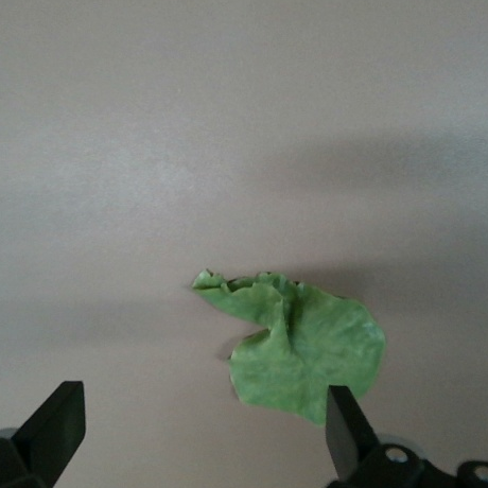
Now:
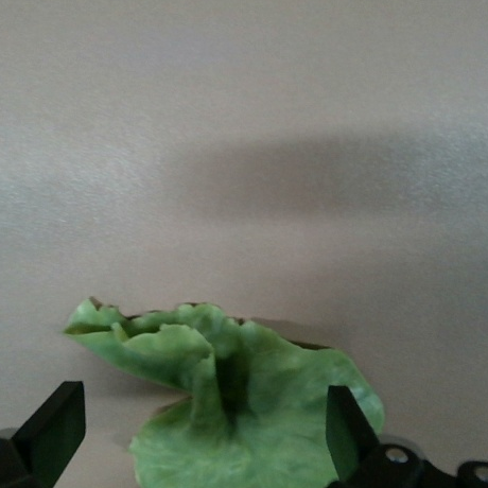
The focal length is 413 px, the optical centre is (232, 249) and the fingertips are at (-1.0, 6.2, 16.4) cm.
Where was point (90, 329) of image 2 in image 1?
[207, 287]
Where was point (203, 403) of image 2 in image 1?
[274, 331]
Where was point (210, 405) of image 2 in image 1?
[279, 332]
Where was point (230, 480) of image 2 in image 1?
[290, 378]
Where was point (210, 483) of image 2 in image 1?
[278, 380]
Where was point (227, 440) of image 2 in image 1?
[289, 354]
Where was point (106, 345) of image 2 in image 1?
[217, 296]
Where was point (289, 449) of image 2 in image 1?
[326, 361]
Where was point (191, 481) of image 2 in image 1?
[266, 379]
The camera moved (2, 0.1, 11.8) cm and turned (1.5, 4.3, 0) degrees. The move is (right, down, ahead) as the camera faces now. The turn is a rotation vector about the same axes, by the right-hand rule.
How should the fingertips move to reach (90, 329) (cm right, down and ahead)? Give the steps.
In image 1: (207, 287)
Lens distortion: small
Without the rotation = (207, 287) rotated by (-1.5, -4.3, 0) degrees = (176, 298)
Shift in x = 176 - 90 = 86 px
Pixels from centre = 176 - 232 = -56 px
Depth = (focal length * move right - pixels from centre * move ahead) / shift = (413 * 2 - (-56) * 11.8) / 86 = (826 - (-660.8)) / 86 = 1486.8 / 86 = 17.3 cm
Right of the camera = (x - centre x) * depth / focal length = (90 - 232) * 17.3 / 413 = -5.9 cm
Down from the camera = (y - centre y) * depth / focal length = (329 - 249) * 17.3 / 413 = 3.4 cm
From the fingertips = (right, down, depth) - fingertips = (-5.9, 3.4, 17.3) - (-1.0, 6.2, 16.4) = (-4.9, -2.8, 0.9) cm
Between the fingers? no
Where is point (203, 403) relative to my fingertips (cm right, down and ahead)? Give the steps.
In image 1: (274, 331)
Lens distortion: small
Without the rotation = (274, 331) rotated by (-1.5, -4.3, 0) degrees = (243, 342)
Shift in y = 342 - 403 = -61 px
Pixels from centre = 342 - 249 = 93 px
Depth = (focal length * move down - pixels from centre * move ahead) / shift = (413 * 0.1 - 93 * 11.8) / (-61) = (41.3 - 1097.4) / (-61) = -1056.1 / (-61) = 17.3 cm
Right of the camera = (x - centre x) * depth / focal length = (203 - 232) * 17.3 / 413 = -1.2 cm
Down from the camera = (y - centre y) * depth / focal length = (403 - 249) * 17.3 / 413 = 6.5 cm
From the fingertips = (right, down, depth) - fingertips = (-1.2, 6.5, 17.3) - (-1.0, 6.2, 16.4) = (-0.2, 0.3, 0.9) cm
Between the fingers? maybe
